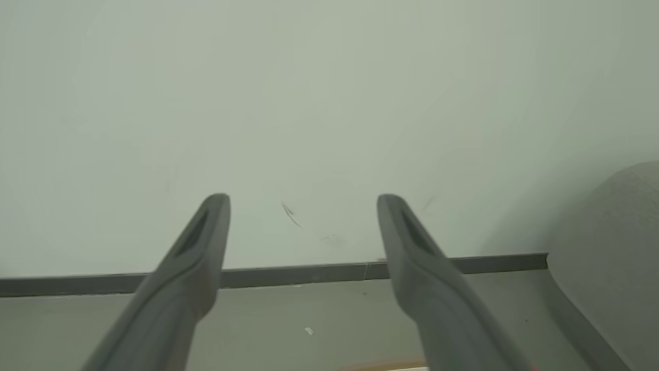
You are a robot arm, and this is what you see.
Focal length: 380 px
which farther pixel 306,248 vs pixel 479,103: Pixel 306,248.
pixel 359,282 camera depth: 78 centimeters.
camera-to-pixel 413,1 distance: 50 centimeters.
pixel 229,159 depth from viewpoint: 59 centimeters.
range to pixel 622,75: 61 centimeters.
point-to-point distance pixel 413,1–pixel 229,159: 36 centimeters.
